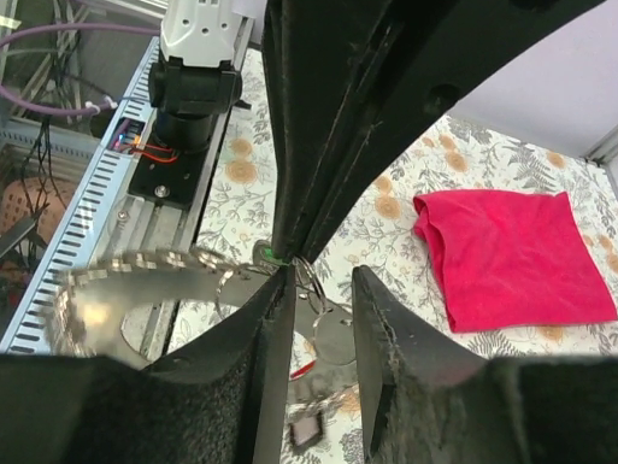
### Which is farther from the spot the photo was taken from, the spot at (240, 181) or the spot at (180, 430)?
The spot at (240, 181)

### Please tell me the depth of the spot at (181, 178) as seen from the camera. Roughly is fine. Write numbers in words.
Fifty-five centimetres

### Which is further into the scene, the spot at (416, 327) or the spot at (541, 329)?
The spot at (541, 329)

### I'd like the distance from the camera to the spot at (598, 31). Roughly is fine. Write numbers in words.
Seventy-three centimetres

### The spot at (541, 329) and the spot at (416, 327): distance? Roughly is fine. Write numbers in words.
Sixty centimetres

### please estimate depth for the spot at (95, 134)
Roughly is fine. Write numbers in words.
Fifty-five centimetres

### Length of the straight line joining the spot at (598, 31) and the spot at (240, 181)? Roughly is fine. Write numbers in words.
Sixty-three centimetres

